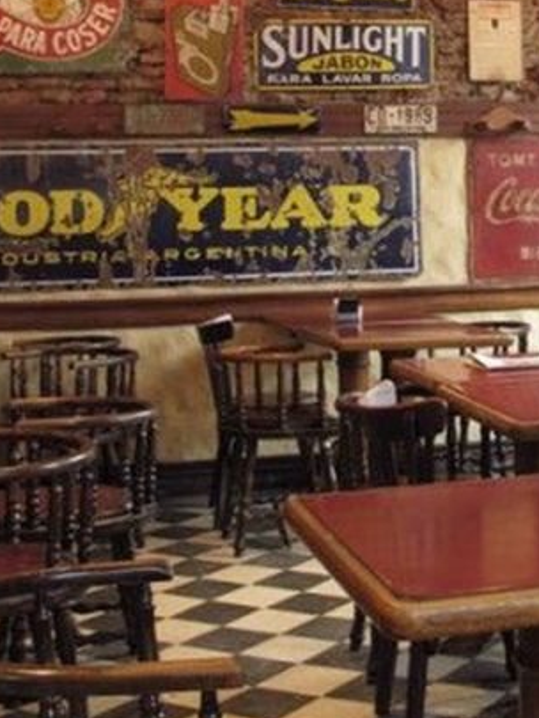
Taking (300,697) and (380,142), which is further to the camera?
(380,142)

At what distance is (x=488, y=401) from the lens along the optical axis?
381 cm

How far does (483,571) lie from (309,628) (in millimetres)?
3022

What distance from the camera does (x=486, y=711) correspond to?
160 inches

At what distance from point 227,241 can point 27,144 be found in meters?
1.08

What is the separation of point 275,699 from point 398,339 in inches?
78.3

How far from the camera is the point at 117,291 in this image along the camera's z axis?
7.19 metres

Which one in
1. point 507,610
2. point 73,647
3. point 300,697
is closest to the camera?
point 507,610

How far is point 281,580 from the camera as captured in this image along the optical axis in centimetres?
568

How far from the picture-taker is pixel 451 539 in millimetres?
2245

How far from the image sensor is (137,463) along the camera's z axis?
169 inches

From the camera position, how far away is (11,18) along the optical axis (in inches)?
275

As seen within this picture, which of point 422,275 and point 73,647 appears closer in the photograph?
point 73,647

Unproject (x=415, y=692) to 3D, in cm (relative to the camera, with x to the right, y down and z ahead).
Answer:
(37, 81, 365)

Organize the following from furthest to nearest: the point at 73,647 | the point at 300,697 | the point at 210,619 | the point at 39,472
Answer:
the point at 210,619
the point at 300,697
the point at 39,472
the point at 73,647

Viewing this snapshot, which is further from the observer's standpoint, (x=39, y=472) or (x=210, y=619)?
(x=210, y=619)

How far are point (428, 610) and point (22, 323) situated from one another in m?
5.44

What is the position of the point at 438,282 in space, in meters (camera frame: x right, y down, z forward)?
(0.88, -0.39, 7.45)

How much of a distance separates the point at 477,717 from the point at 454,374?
100 cm

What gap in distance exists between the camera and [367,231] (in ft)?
24.1

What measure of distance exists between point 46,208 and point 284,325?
4.21ft

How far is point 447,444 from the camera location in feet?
18.2

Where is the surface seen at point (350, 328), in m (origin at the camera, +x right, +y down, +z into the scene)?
(0.35, -0.13, 6.26)
